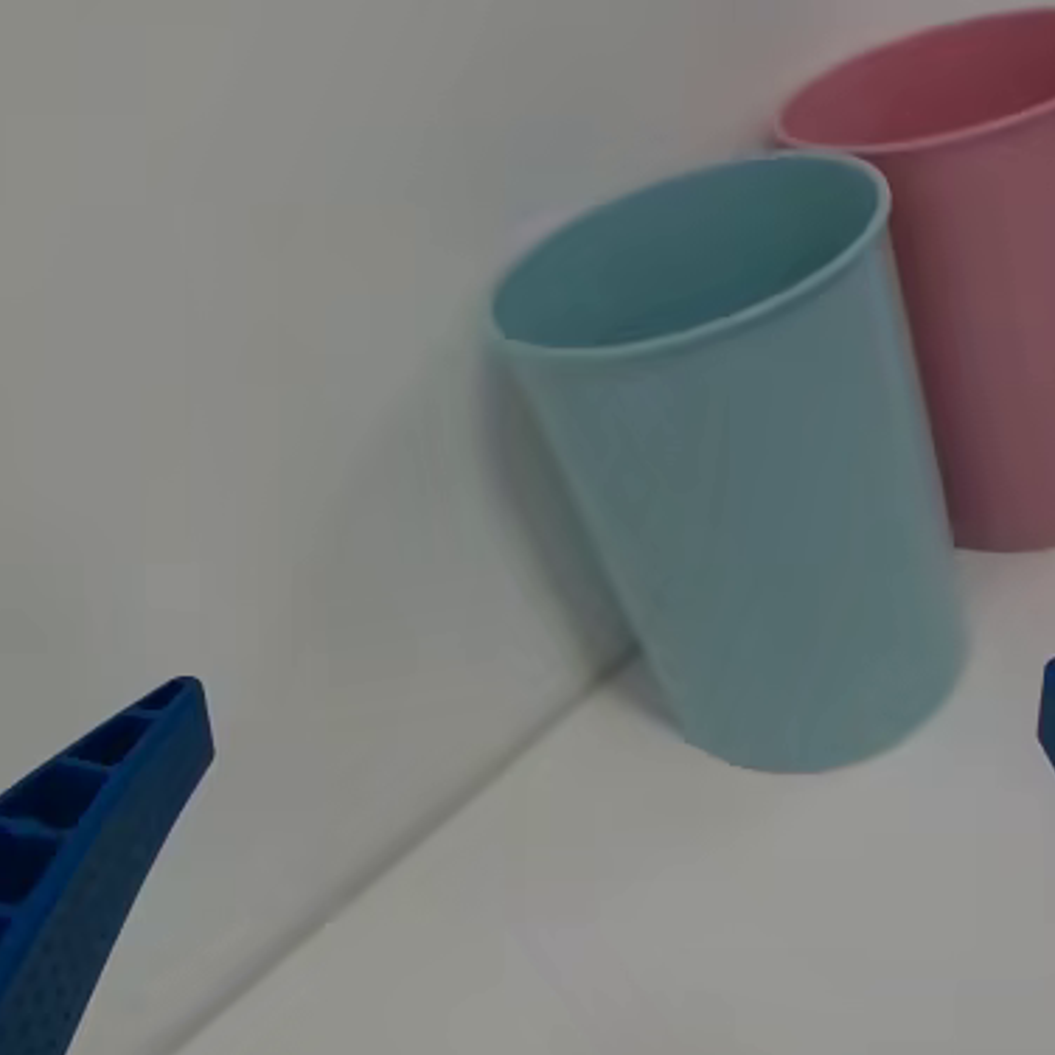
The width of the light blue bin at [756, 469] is 14.7 centimetres.
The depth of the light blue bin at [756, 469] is 39.5 centimetres.
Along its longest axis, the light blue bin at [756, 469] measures 26.7 centimetres.
